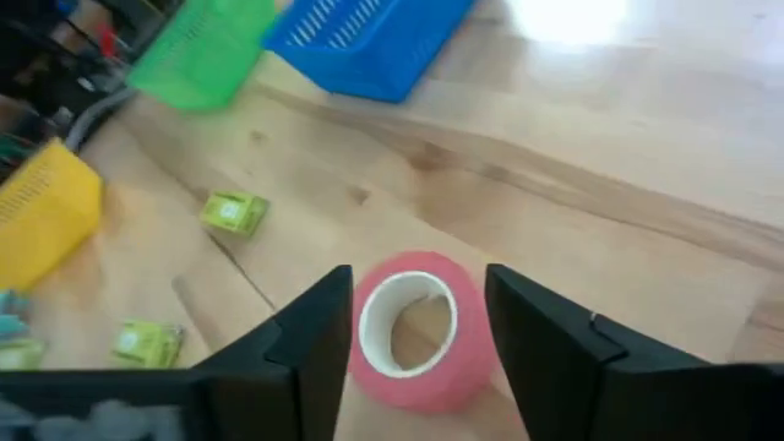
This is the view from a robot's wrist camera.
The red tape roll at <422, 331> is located 7.7 cm from the end effector's fingertips.
